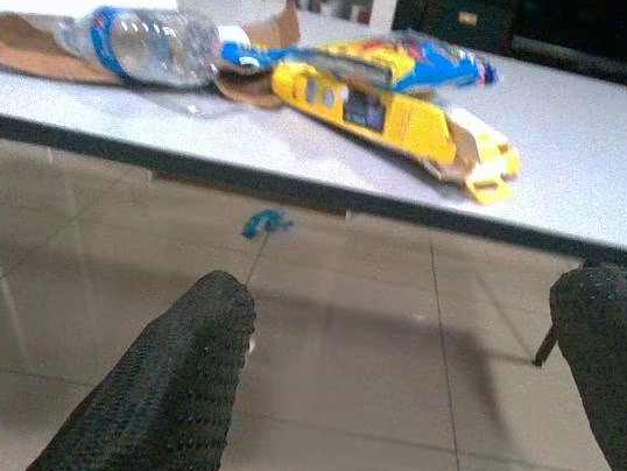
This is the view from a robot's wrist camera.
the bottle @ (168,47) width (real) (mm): 47
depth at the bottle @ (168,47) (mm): 336
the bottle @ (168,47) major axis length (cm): 12.7
